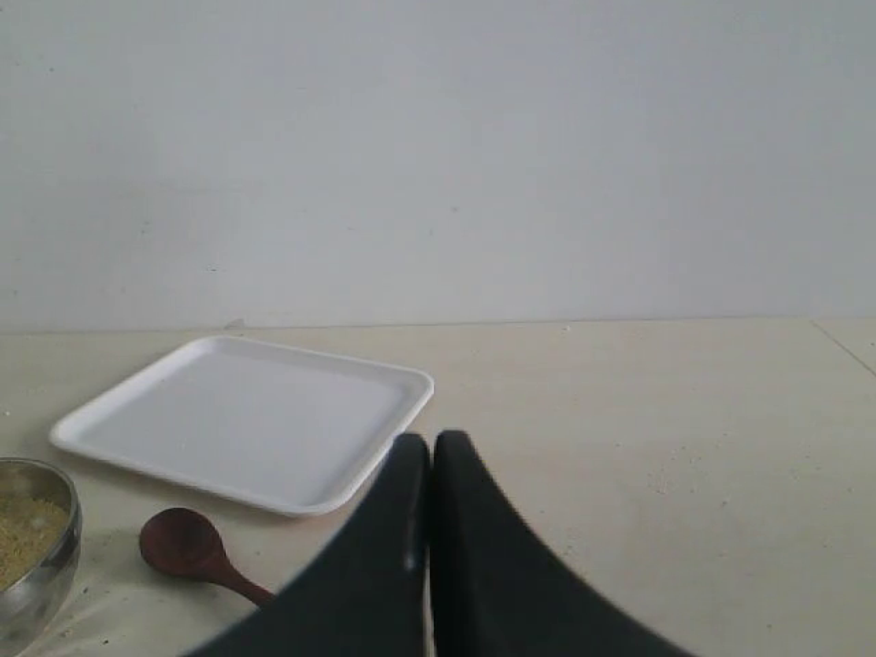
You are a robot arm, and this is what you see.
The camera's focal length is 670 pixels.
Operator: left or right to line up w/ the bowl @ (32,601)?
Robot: Left
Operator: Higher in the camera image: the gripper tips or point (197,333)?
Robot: Point (197,333)
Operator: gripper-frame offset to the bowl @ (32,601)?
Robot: Left by 8 inches, down by 7 inches, forward by 6 inches
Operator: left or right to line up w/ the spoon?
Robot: Left
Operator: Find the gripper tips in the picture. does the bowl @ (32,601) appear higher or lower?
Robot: Lower
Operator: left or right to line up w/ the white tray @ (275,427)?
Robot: Left
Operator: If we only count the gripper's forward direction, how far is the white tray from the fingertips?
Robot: Roughly 14 inches
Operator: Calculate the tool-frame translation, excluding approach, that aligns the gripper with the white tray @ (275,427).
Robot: Left by 5 inches, down by 8 inches
